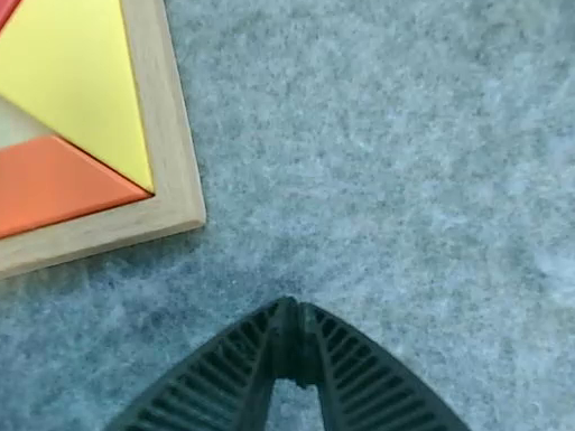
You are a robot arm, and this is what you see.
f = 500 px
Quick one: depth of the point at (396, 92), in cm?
14.1 centimetres
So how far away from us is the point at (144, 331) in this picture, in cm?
14.5 centimetres
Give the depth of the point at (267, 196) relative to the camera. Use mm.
144 millimetres
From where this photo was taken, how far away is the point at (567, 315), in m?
0.124 metres
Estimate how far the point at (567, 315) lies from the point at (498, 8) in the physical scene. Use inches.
3.4 inches
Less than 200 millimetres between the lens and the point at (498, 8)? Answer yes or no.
Yes
